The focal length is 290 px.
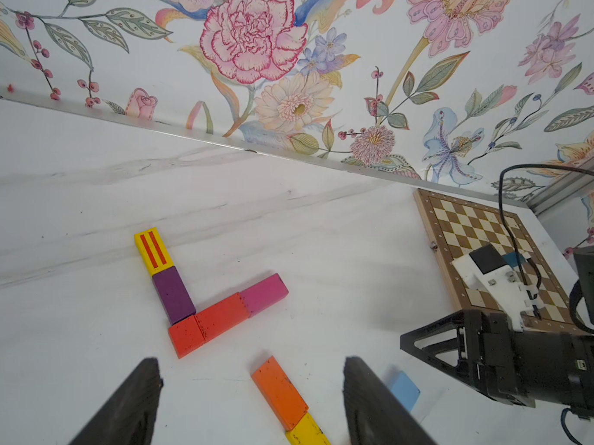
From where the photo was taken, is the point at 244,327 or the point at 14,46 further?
the point at 14,46

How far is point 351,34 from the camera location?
0.455 meters

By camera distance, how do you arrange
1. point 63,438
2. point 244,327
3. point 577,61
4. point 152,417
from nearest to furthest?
1. point 152,417
2. point 63,438
3. point 244,327
4. point 577,61

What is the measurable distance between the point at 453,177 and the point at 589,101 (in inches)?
9.32

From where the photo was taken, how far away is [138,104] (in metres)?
0.470

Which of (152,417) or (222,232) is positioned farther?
(222,232)

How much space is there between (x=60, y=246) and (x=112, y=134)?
0.197 m

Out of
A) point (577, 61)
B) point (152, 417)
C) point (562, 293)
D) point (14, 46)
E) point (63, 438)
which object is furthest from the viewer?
point (562, 293)

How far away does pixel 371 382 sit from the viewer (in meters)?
0.086

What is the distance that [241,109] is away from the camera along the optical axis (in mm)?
510

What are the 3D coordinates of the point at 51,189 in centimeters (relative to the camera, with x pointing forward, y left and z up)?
(33.7, 32.2, 4.0)

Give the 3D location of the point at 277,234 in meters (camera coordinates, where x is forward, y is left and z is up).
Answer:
(0.440, 0.033, -0.016)

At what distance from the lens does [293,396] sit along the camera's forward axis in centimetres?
31.4

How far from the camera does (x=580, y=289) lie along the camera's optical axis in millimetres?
283

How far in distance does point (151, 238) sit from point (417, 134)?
0.536 m

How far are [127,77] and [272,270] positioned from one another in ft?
1.229

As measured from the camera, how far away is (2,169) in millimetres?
324

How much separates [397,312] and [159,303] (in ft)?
1.064

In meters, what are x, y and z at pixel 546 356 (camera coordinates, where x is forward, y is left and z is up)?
(0.290, -0.209, -0.107)

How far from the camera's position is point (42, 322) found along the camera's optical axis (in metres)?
0.264

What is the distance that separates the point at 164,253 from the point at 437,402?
1.231 feet

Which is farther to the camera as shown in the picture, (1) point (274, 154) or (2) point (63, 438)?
(1) point (274, 154)

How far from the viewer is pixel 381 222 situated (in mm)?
542
